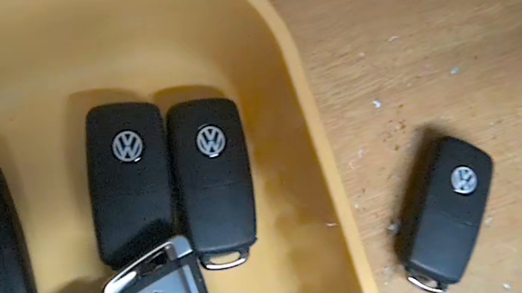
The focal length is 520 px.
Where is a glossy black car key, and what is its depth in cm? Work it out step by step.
Location: (125, 155)
Opposite edges: (89, 189), (169, 179)
Apparent size = sqrt((169 - 89)^2 + (189 - 179)^2) = 81 px
Physical size ≈ 3.3 cm
Distance from the camera = focal length * physical size / apparent size = 520 * 3.3 / 81 = 21.2 cm
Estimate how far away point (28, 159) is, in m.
0.23
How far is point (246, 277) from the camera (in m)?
0.24
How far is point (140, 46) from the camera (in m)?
0.23
